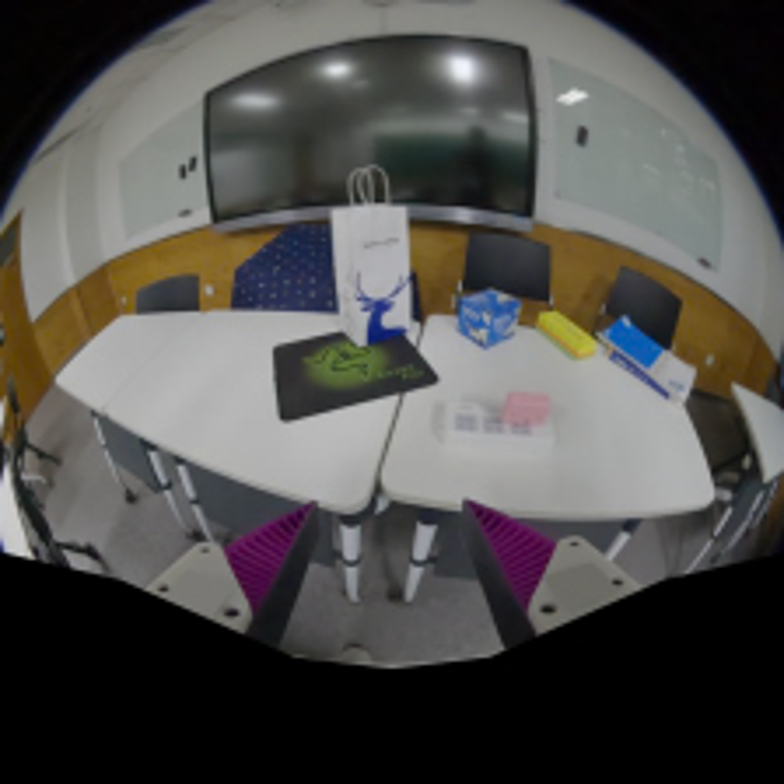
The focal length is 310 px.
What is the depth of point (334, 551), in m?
0.88
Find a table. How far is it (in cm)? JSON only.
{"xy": [194, 379], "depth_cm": 58.3}
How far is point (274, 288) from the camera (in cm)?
113.2
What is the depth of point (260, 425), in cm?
48.3
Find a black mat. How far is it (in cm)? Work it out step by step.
Position in the image: (355, 369)
Opposite edges: (279, 384), (419, 350)
Size in pixels = √((419 - 279)² + (384 - 350)²) = 144 px
True size ≈ 29.1 cm
Depth = focal length × true size / size in pixels = 310 × 29.1 / 144 = 62.6 cm
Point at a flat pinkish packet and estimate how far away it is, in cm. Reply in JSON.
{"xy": [530, 407], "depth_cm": 40.6}
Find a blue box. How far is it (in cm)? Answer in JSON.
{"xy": [642, 348], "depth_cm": 62.3}
